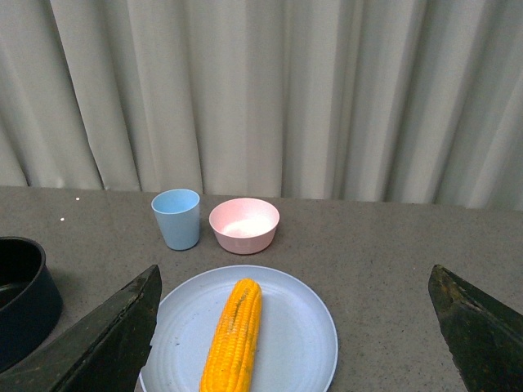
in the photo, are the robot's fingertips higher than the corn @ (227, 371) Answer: yes
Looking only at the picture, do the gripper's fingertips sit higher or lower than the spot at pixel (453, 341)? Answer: higher
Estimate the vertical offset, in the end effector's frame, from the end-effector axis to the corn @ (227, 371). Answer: 23.0 centimetres down
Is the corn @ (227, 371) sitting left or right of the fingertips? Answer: left
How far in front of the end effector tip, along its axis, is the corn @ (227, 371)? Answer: 11.2 centimetres
